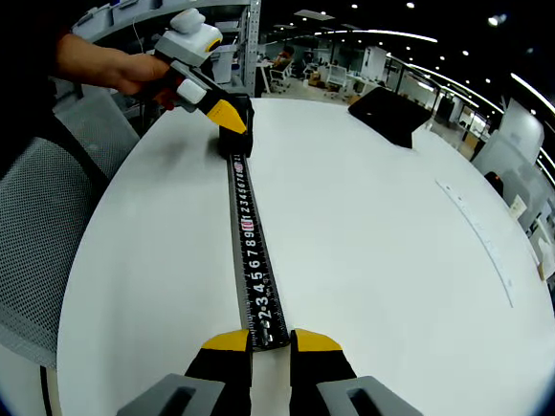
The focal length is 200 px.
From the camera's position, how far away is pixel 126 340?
95mm

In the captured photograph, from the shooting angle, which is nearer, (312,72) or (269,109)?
(269,109)

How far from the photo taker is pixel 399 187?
0.863 feet

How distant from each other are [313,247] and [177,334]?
133 mm

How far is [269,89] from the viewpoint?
3789 mm

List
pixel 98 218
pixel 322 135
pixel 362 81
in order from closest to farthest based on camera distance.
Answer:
1. pixel 98 218
2. pixel 322 135
3. pixel 362 81

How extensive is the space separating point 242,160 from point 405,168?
281 millimetres

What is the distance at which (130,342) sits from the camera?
0.10 metres

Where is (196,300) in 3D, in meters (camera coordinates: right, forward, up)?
(-0.060, 0.130, -0.068)

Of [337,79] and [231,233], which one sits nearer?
[231,233]

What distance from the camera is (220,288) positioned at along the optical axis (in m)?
0.14

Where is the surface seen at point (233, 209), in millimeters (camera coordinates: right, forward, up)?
(-42, 193, -2)

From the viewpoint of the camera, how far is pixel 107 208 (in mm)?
190

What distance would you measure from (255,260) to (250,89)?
44.32 inches

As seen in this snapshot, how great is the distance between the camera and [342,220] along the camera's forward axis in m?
0.20

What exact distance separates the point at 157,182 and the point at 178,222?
0.09m

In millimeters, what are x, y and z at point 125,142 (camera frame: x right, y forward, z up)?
(-306, 314, 145)

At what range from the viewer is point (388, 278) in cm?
15.7

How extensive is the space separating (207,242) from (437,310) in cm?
23.3

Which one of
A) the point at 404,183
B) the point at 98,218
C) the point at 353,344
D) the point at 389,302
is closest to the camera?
the point at 353,344

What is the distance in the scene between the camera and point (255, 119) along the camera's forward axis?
1.351ft

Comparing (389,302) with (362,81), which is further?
(362,81)

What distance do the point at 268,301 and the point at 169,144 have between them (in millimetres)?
321
